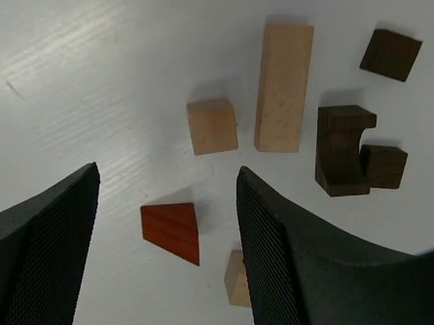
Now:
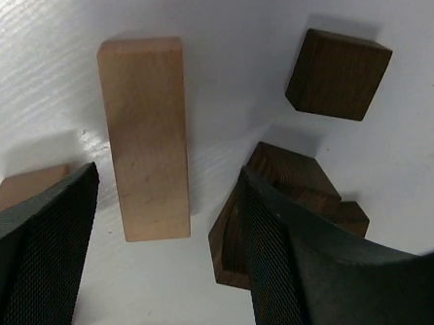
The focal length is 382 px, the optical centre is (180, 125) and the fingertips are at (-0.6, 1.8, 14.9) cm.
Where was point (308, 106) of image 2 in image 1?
[376, 69]
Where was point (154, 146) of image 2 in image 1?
[288, 85]
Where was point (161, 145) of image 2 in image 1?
[292, 84]
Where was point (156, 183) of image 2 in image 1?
[287, 106]
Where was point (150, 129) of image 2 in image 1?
[287, 74]
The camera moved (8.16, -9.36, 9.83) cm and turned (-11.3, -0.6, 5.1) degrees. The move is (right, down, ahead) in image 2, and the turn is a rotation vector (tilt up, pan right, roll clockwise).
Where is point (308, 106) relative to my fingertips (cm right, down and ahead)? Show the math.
In image 1: (376, 69)
Lens distortion: small
With the camera's turn undone = (376, 69) rotated by (11.3, 0.6, -5.1) degrees = (383, -31)
Parallax in y = -31 − 106 = -137 px
Pixels from centre = -31 − 125 = -156 px
Depth = (focal length × move down − pixels from centre × move ahead) ÷ parallax = (382 × (-9.36) − (-156) × 9.83) ÷ (-137) = (-3575.52 − (-1533.48)) ÷ (-137) = -2042.04 ÷ (-137) = 14.9 cm
Right of the camera = (x − centre x) × depth ÷ focal length = (308 − 180) × 14.9 ÷ 382 = 5.0 cm
Down from the camera = (y − centre y) × depth ÷ focal length = (106 − 125) × 14.9 ÷ 382 = -0.7 cm
From the fingertips = (right, down, depth) − fingertips = (5.0, -0.7, 14.9) − (-0.6, 1.8, 14.9) = (5.6, -2.5, 0.0) cm
Would the fingertips close on that exact spot? no
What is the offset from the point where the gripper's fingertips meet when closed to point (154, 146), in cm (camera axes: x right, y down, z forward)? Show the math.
In image 1: (288, 85)
Lens distortion: small
With the camera's turn undone = (288, 85) rotated by (11.3, 0.6, -5.1) degrees = (290, -4)
Parallax in y = -4 − 146 = -150 px
Pixels from centre = -4 − 125 = -129 px
Depth = (focal length × move down − pixels from centre × move ahead) ÷ parallax = (382 × (-9.36) − (-129) × 9.83) ÷ (-150) = (-3575.52 − (-1268.07)) ÷ (-150) = -2307.45 ÷ (-150) = 15.4 cm
Right of the camera = (x − centre x) × depth ÷ focal length = (154 − 180) × 15.4 ÷ 382 = -1.0 cm
Down from the camera = (y − centre y) × depth ÷ focal length = (146 − 125) × 15.4 ÷ 382 = 0.8 cm
From the fingertips = (right, down, depth) − fingertips = (-1.0, 0.8, 15.4) − (-0.6, 1.8, 14.9) = (-0.4, -1.0, 0.5) cm
Would the fingertips close on that exact spot? maybe
